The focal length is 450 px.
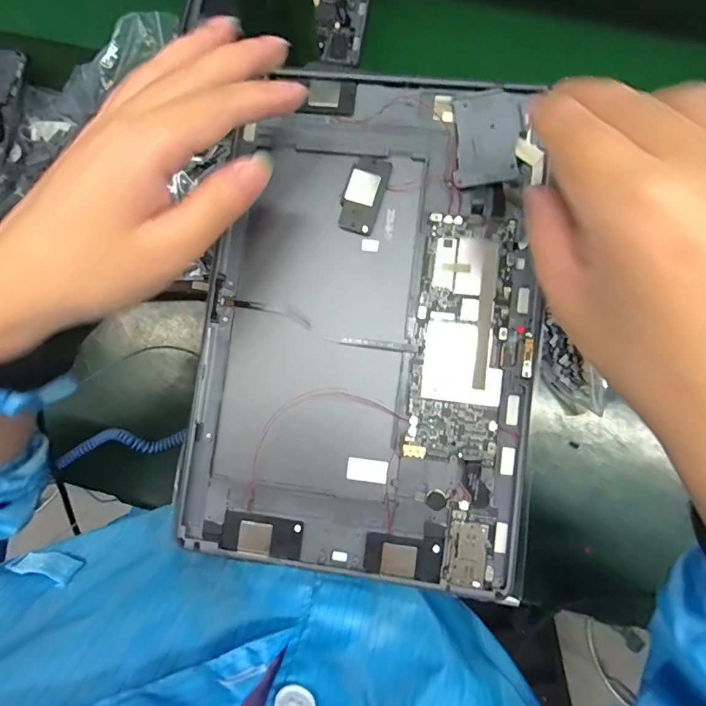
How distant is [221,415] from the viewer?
237mm

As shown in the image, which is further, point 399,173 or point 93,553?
point 93,553

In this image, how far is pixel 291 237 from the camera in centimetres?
24.2

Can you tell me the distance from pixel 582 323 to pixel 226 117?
0.154 metres

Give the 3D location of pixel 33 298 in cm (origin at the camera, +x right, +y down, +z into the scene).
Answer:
(-12.2, -2.1, 17.3)

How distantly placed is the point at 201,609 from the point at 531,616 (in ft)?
3.340

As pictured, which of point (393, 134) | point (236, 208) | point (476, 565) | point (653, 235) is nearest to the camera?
point (653, 235)

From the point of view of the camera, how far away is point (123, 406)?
17.51 inches

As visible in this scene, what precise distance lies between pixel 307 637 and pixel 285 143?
0.277 meters

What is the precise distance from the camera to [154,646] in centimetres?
22.0

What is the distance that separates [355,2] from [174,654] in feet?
1.693

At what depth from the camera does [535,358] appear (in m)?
0.226

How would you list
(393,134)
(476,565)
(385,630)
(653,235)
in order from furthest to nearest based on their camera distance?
(385,630), (393,134), (476,565), (653,235)

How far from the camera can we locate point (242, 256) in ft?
0.798

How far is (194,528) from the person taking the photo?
0.229m

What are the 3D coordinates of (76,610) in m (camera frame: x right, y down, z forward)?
(-0.143, 0.133, 0.236)

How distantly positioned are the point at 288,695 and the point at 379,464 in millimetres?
120

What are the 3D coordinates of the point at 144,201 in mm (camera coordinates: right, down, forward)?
(-80, -58, 174)

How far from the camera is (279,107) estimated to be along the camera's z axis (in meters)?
0.194

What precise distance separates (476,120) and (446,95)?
2.3 cm

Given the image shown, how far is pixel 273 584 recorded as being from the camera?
0.942 feet

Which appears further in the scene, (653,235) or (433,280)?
(433,280)
